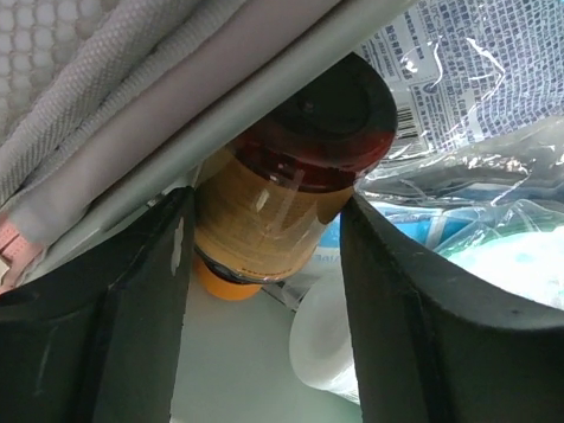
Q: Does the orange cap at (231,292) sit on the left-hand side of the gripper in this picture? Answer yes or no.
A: yes
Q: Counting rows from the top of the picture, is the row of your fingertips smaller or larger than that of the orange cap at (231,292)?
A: smaller
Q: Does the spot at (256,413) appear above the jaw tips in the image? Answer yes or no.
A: no
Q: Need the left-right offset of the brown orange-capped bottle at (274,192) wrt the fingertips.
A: right: 0.1 inches
